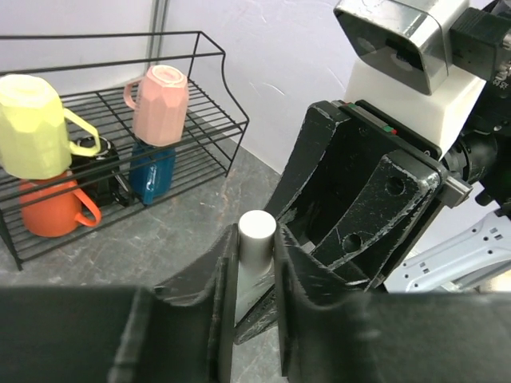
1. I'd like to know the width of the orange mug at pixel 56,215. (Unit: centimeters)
I'd put it at 10 cm.
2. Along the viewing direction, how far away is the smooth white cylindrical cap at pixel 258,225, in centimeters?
Roughly 13 cm.
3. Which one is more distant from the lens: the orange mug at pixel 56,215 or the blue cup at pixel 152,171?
The blue cup lies farther out.
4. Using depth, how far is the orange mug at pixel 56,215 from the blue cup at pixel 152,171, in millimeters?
It comes to 161 mm.
